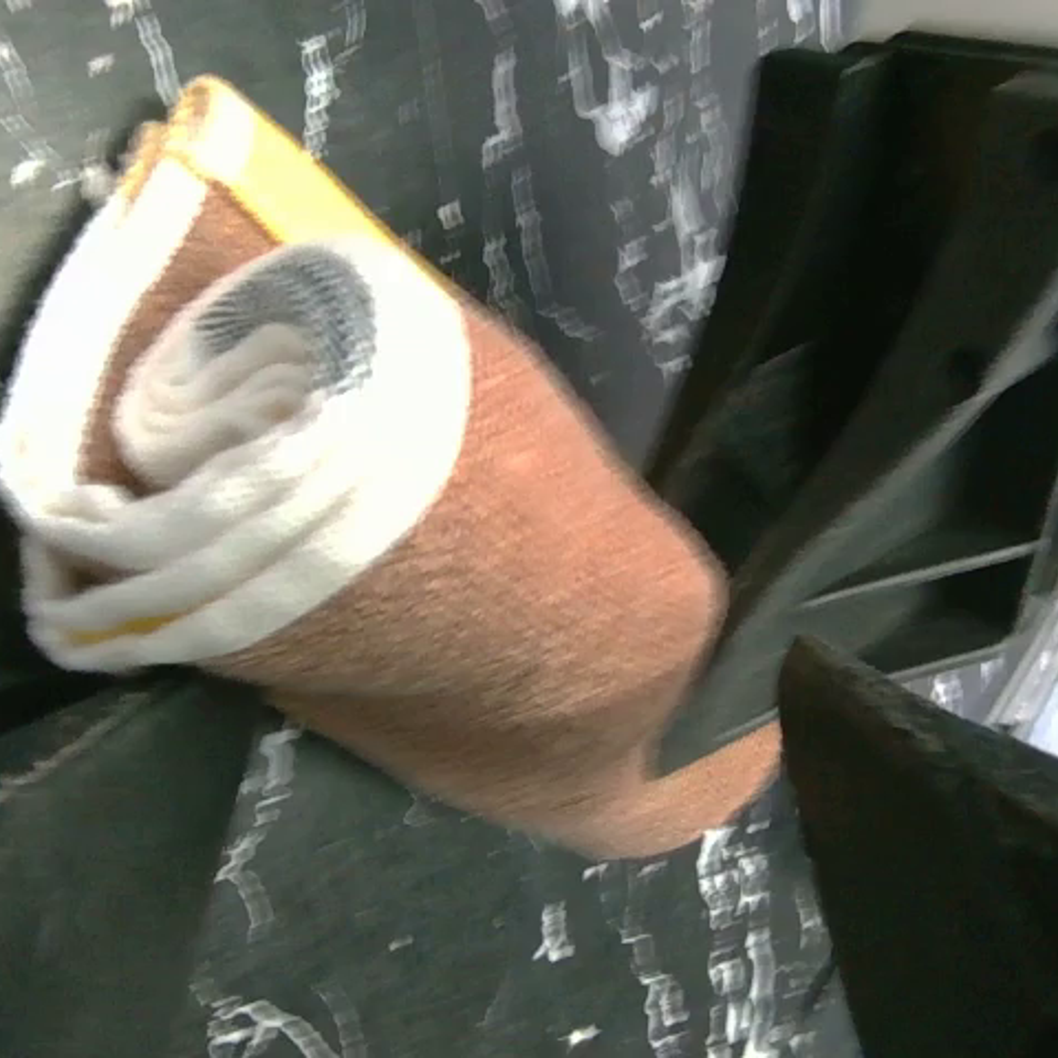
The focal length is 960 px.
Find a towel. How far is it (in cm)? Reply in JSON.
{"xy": [336, 512], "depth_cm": 10.6}
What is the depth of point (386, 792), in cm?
18.1
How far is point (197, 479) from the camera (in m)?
0.109
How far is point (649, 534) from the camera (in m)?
0.137
